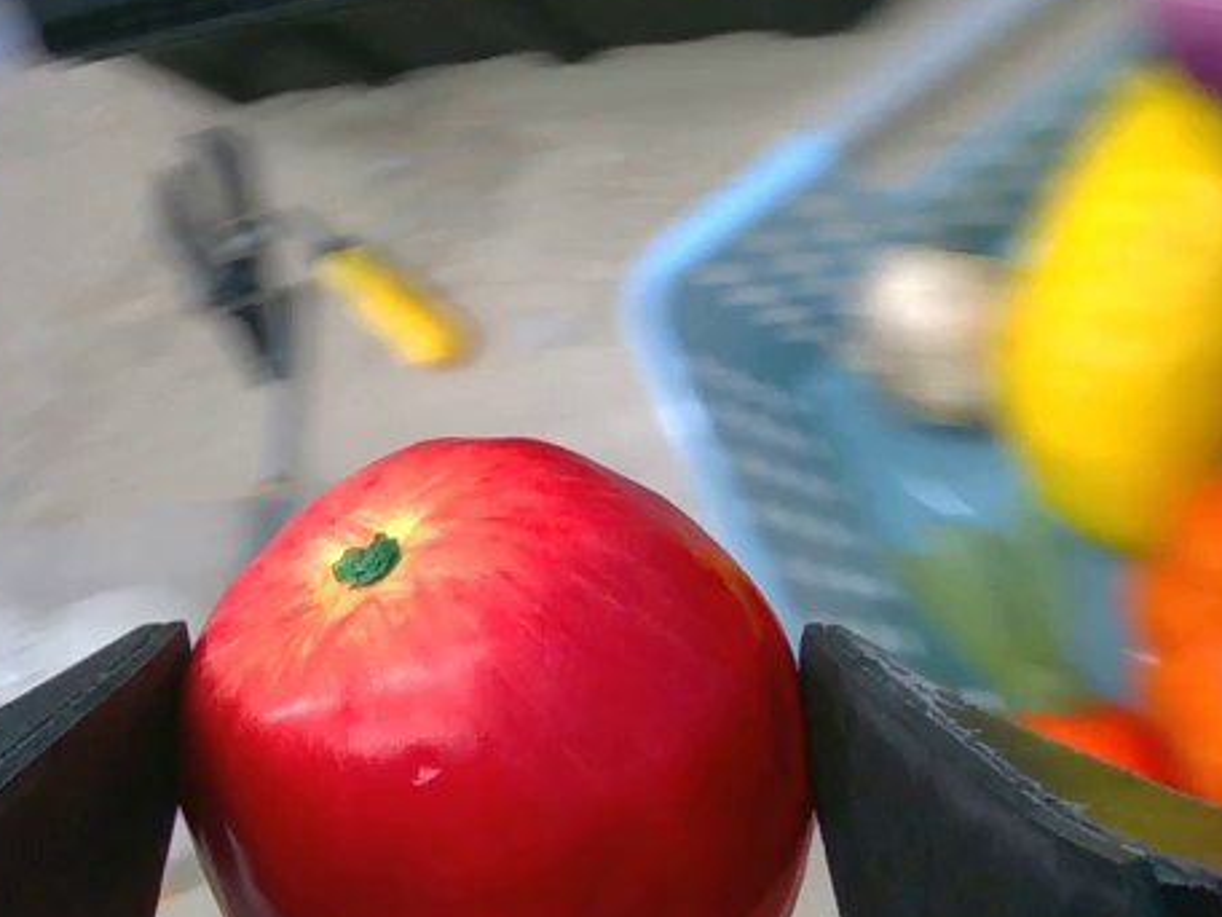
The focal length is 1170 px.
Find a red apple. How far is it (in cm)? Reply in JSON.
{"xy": [499, 789], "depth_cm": 10.1}
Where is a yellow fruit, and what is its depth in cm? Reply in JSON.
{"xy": [1193, 237], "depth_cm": 24.7}
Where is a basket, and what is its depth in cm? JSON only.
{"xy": [832, 478], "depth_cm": 32.6}
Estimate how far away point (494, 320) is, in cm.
45.5
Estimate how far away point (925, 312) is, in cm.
29.7
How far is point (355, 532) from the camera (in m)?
0.123
